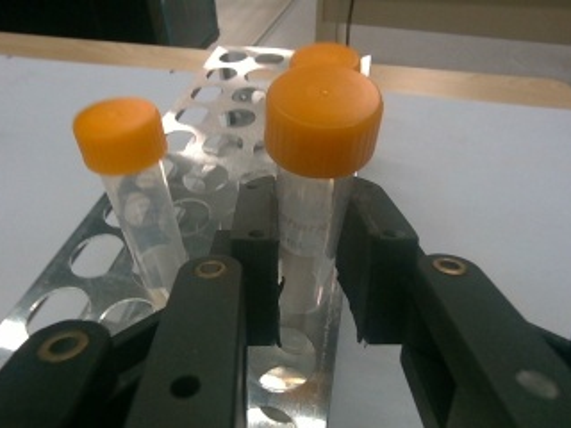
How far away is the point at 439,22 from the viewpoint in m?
1.301

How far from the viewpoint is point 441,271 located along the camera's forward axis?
0.239ft

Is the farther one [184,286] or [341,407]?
[341,407]

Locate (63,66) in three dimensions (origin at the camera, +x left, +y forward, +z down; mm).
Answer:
(235, 405, -156)

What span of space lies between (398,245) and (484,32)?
1.493 metres

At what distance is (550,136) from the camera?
30.8 cm

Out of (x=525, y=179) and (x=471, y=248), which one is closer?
(x=471, y=248)

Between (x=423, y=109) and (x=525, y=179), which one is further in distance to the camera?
(x=423, y=109)

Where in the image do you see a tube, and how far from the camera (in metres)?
(313, 179), 0.066 metres

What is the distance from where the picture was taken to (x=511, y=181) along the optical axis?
272mm

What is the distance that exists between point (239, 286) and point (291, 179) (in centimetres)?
2.1

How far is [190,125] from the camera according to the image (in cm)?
19.0

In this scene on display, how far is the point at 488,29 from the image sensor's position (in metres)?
1.273

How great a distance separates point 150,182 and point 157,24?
5.089 feet

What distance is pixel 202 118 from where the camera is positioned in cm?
19.6

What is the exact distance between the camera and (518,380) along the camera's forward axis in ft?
0.160

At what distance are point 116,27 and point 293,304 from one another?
1.534 m

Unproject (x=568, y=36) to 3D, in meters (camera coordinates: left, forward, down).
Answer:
(-0.879, 1.211, -0.553)
